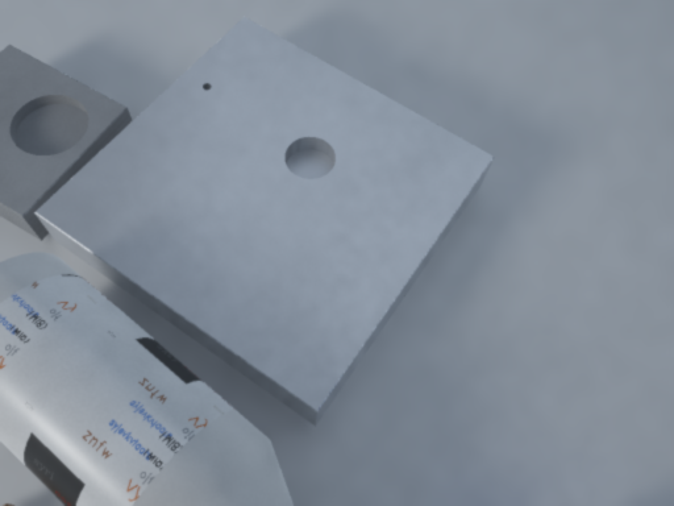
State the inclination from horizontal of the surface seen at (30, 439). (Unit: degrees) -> 44
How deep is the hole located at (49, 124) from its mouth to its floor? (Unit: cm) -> 0.7
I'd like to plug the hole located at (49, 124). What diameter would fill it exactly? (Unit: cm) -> 3.7
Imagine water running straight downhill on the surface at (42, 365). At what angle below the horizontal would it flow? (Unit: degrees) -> 4
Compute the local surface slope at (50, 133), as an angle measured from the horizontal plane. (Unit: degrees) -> 0
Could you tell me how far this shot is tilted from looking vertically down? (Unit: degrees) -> 27
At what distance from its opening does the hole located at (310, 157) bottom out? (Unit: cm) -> 1.0
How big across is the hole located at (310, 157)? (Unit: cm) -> 2.4
